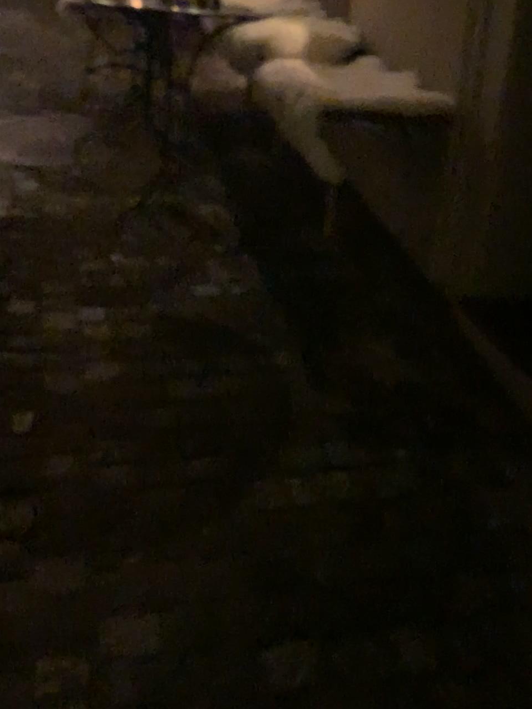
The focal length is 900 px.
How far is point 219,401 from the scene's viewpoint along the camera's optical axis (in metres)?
2.22

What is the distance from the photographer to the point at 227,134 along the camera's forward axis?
4.11 m

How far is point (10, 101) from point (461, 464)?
10.3 feet

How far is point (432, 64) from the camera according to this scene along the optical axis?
274 centimetres

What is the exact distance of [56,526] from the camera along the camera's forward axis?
1.81 m

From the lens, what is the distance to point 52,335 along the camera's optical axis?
247cm

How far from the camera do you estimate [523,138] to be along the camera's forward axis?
2.39 metres

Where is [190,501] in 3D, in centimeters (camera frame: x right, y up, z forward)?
(-16, -31, 190)

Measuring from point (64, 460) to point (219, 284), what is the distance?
0.94 meters

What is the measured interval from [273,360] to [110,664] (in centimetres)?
103

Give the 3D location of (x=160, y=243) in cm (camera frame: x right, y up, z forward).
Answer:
(-36, 38, 303)

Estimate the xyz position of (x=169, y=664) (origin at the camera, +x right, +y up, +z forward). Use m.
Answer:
(-0.16, -0.52, 1.54)

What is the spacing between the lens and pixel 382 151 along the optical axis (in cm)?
317

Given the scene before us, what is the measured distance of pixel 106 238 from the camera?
3.04m

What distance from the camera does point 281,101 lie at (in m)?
2.86
